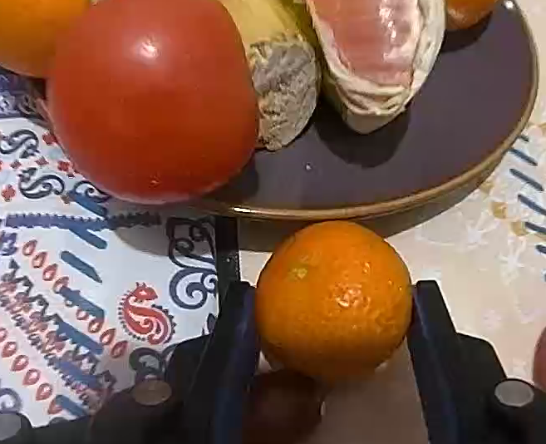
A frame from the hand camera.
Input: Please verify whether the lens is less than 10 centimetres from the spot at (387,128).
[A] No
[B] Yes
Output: [A] No
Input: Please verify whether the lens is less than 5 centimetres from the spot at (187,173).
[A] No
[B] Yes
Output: [A] No
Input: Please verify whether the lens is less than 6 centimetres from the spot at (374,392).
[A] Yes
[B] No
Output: [B] No
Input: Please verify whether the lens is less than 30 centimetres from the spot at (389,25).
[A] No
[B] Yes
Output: [B] Yes
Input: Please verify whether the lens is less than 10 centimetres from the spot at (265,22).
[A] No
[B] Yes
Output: [A] No
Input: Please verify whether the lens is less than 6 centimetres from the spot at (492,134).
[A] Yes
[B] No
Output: [B] No
